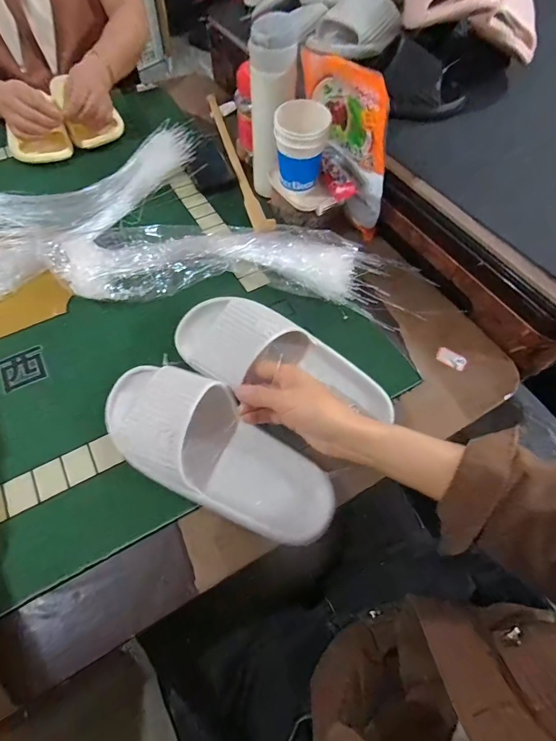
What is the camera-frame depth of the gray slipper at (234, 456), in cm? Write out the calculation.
Opposite edges: (109, 392), (333, 517)
True size parallel to the image plane ≈ 26.8 cm
Apparent size = √((333 - 109)² + (517 - 392)²) = 257 px
Focal length ≈ 370 px
Depth = focal length · true size / apparent size = 370 · 26.8 / 257 = 38.6 cm
